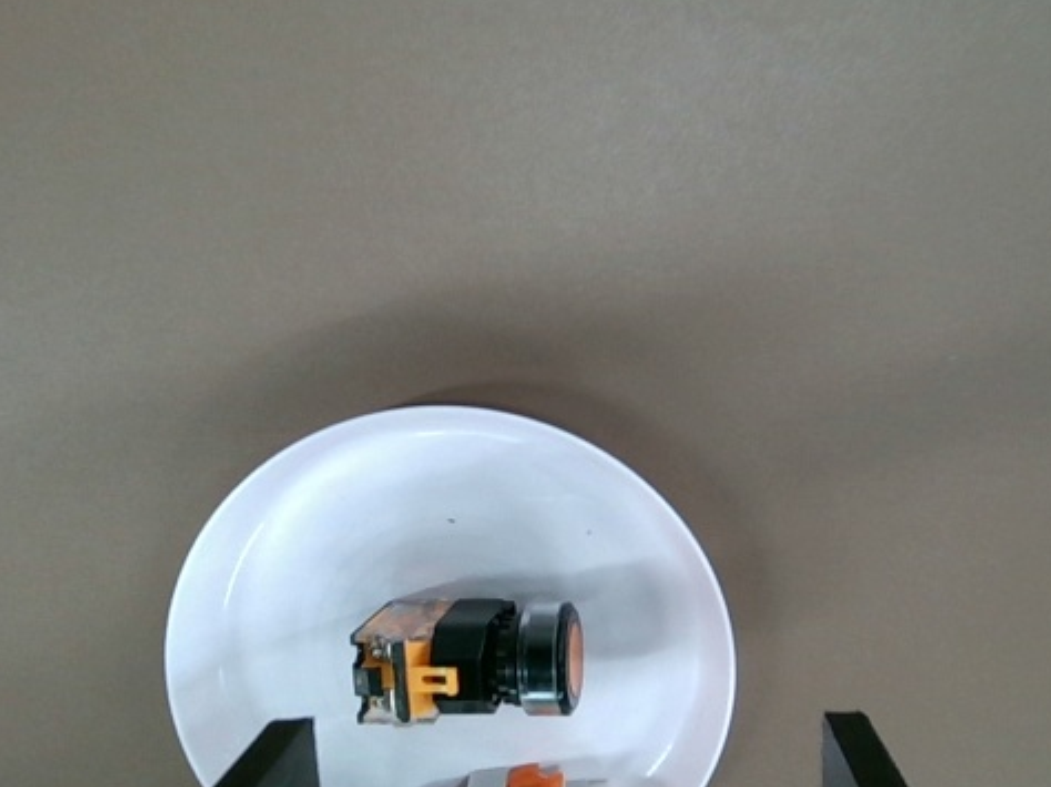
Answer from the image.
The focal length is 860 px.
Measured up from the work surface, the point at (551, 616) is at 29 millimetres.
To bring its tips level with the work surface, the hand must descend 127 millimetres.
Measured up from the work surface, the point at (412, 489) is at 0 millimetres.
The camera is 275 millimetres above the work surface.
